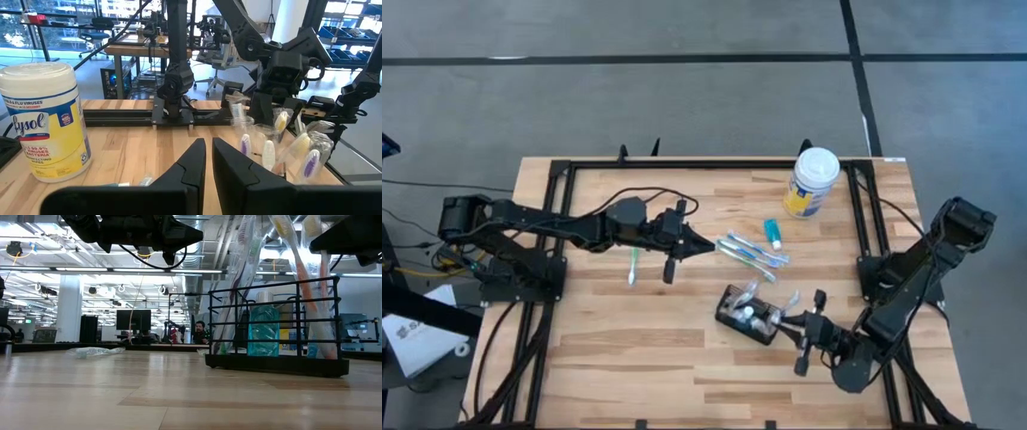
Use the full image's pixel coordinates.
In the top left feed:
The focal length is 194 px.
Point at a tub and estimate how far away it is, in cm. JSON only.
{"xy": [43, 119], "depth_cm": 31.3}
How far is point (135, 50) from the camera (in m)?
1.689
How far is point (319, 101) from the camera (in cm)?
34.2
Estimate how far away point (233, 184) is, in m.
0.069
